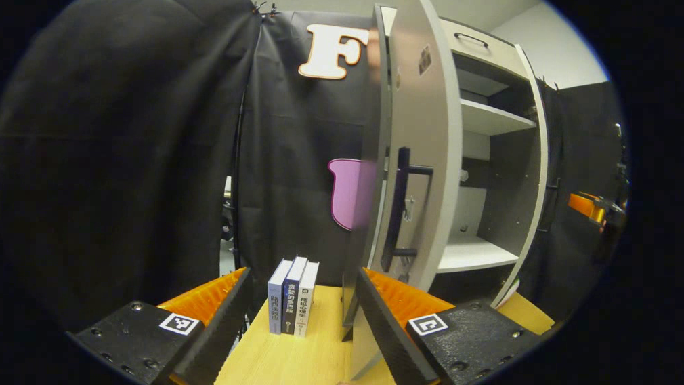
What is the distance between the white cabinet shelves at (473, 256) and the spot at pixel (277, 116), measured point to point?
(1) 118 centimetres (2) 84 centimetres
(2) 84 centimetres
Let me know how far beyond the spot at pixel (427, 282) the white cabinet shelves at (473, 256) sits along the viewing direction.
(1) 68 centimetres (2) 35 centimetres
(2) 35 centimetres
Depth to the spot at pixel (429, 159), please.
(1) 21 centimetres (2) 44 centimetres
(1) 21 centimetres
